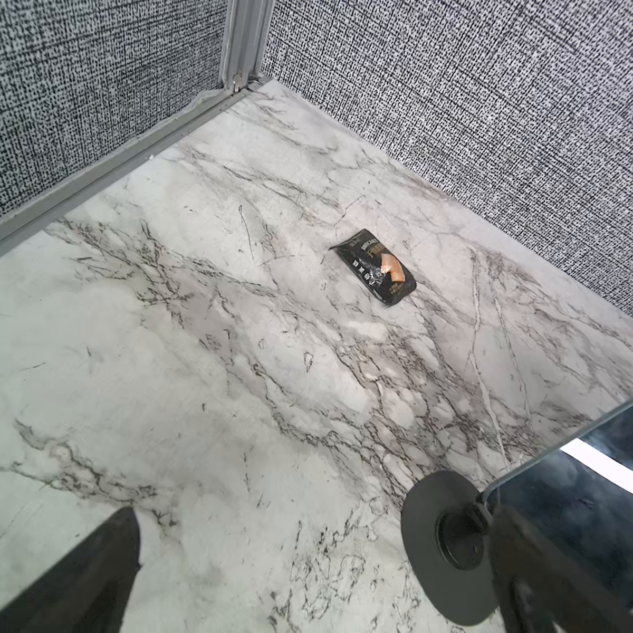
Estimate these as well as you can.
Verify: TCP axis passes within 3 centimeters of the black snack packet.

No.

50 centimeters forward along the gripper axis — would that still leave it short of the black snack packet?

No.

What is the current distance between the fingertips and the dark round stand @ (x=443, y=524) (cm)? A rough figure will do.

19 centimeters.

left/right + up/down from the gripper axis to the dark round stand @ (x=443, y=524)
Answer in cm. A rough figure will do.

Right by 9 centimeters, down by 13 centimeters.

